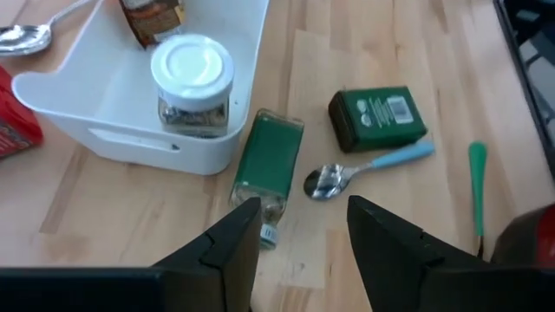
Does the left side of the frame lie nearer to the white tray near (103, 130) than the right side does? Yes
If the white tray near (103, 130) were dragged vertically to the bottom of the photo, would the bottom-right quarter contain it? No
